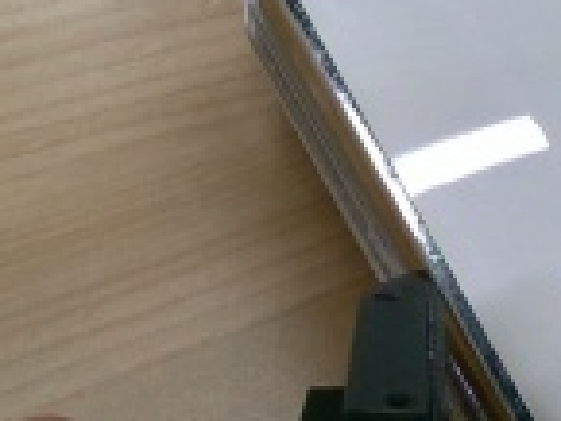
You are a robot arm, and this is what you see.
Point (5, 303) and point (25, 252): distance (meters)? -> 0.009
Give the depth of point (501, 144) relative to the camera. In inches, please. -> 5.5
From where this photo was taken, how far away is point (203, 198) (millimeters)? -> 150
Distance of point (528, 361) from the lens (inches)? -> 4.6
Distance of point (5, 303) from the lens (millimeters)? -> 137
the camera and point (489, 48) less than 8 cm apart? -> No.
